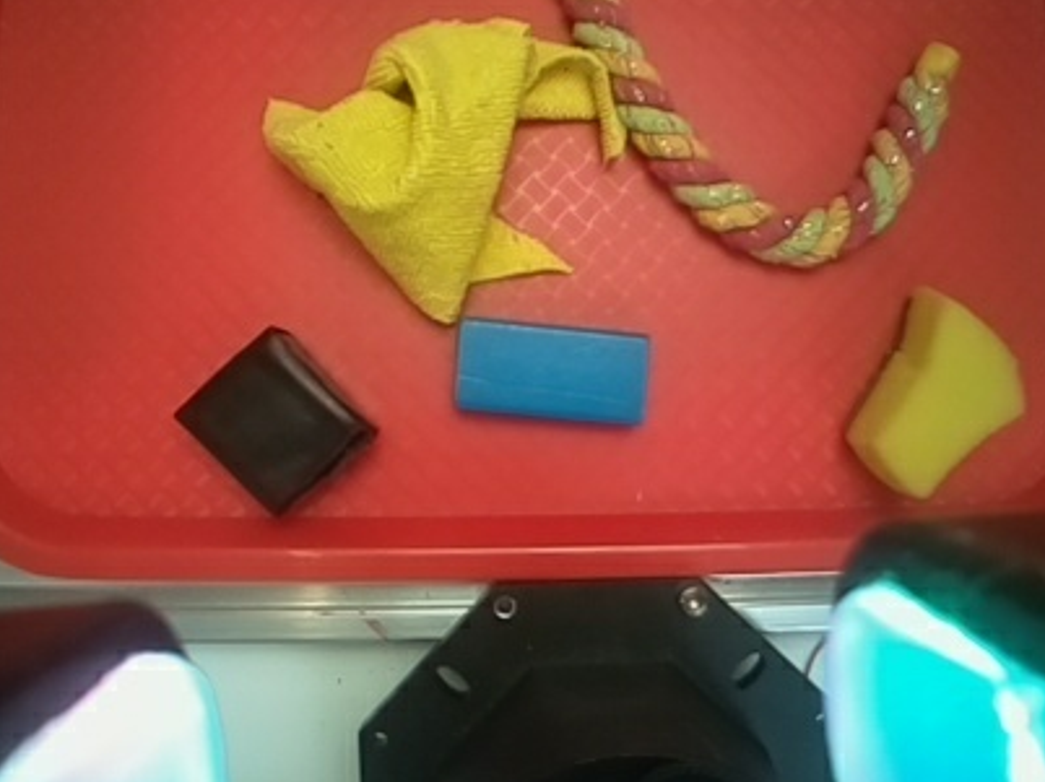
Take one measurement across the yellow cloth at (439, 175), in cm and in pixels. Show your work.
Actual span ~ 9.6 cm
Opposite edges: (346, 225), (610, 85)
Span in the image = sqrt((610 - 346)**2 + (225 - 85)**2) = 299 px
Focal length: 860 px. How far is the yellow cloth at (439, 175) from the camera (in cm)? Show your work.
Distance from the camera = focal length * actual span / span in the image = 860 * 9.6 / 299 = 27.6 cm
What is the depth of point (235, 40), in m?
0.29
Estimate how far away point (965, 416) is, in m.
0.27
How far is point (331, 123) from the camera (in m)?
0.26
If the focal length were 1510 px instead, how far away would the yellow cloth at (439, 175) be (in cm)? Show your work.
Distance from the camera = focal length * actual span / span in the image = 1510 * 9.6 / 299 = 48.5 cm
